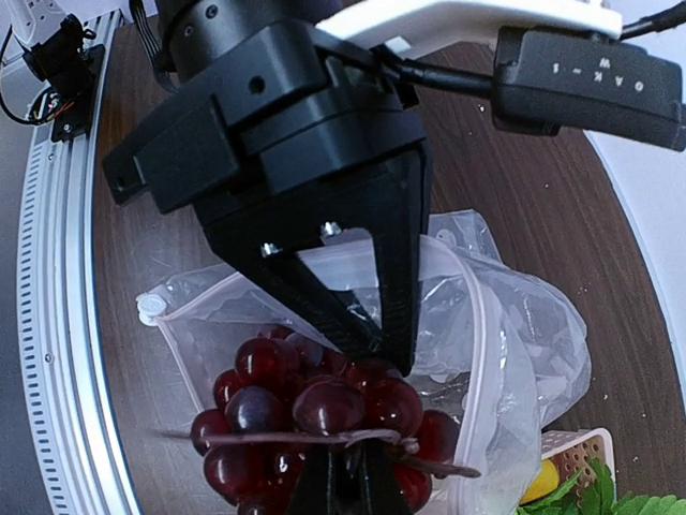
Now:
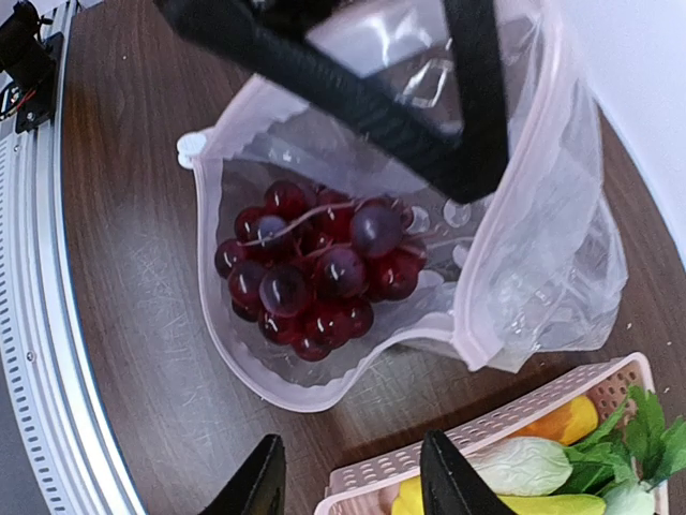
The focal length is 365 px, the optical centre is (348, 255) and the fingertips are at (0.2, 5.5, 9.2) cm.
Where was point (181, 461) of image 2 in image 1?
[179, 472]
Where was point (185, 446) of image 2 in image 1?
[185, 459]
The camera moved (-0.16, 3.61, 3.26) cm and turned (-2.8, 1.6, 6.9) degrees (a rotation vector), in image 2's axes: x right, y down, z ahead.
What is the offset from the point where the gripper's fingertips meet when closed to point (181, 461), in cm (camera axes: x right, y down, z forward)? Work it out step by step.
Same point in image 1: (179, 472)
Lens distortion: significant, but it mostly cancels in the depth
Corrected for the turn = (179, 472) rotated by (2.8, -1.6, -6.9) degrees = (197, 470)
Parallax in x = 197 - 181 = 16 px
Pixels from centre = 197 - 348 = -151 px
Depth = (focal length * move right - pixels from centre * move ahead) / parallax = (365 * (-0.16) - (-151) * 3.26) / 16 = (-58.4 - (-492.26)) / 16 = 433.86 / 16 = 27.1 cm
Right of the camera ~ -15.2 cm
Down from the camera ~ 18.8 cm
Offset = (right, down, depth) - fingertips = (-15.2, 18.8, 27.1) - (0.2, 5.5, 9.2) = (-15.4, 13.3, 17.9) cm
Between the fingers? no
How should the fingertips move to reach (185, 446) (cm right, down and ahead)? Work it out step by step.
Same point in image 1: (185, 459)
Lens distortion: too large to triangulate
Depth ~ 26.9 cm
Right of the camera ~ -14.4 cm
Down from the camera ~ 16.9 cm
Offset = (right, down, depth) - fingertips = (-14.4, 16.9, 26.9) - (0.2, 5.5, 9.2) = (-14.6, 11.4, 17.7) cm
Between the fingers? no
